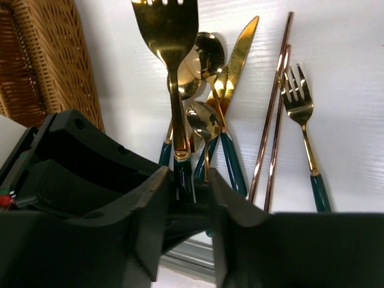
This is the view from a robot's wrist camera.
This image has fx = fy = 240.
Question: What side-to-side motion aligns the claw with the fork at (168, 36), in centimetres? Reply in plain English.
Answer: Laterally, the fork at (168, 36) lies away from the gripper tips by 1.1 cm to the left.

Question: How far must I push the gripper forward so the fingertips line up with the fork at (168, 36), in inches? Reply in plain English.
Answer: Measured along the approach axis, the fingertips are short of the fork at (168, 36) by 2.0 in.

